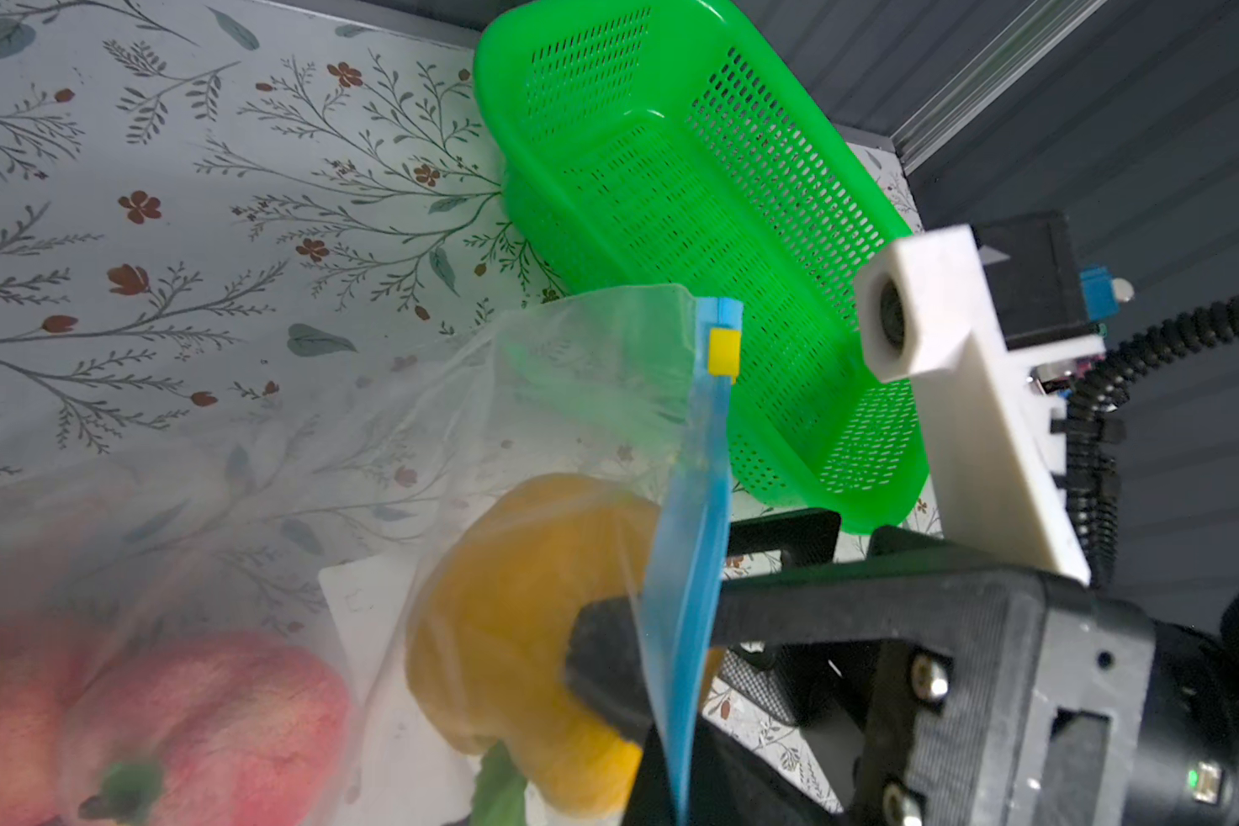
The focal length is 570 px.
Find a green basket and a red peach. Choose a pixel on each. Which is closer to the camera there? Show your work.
Green basket: at (684, 172), depth ≈ 49.1 cm
Red peach: at (202, 740), depth ≈ 20.7 cm
Depths: 20.7 < 49.1
Closer: red peach
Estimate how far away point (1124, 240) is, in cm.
58.4
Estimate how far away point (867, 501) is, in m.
0.375
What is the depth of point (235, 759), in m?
0.210
